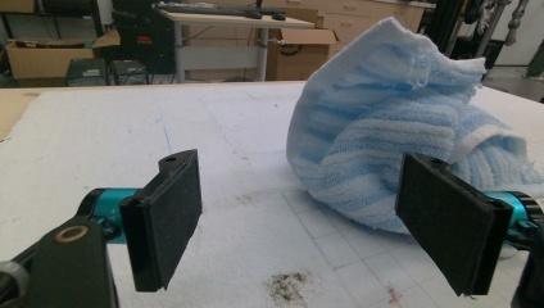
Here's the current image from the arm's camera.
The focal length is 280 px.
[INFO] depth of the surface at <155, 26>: 241 centimetres.
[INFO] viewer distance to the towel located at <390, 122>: 16 centimetres.
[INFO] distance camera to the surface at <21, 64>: 189 centimetres.
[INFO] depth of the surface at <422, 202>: 9 centimetres.
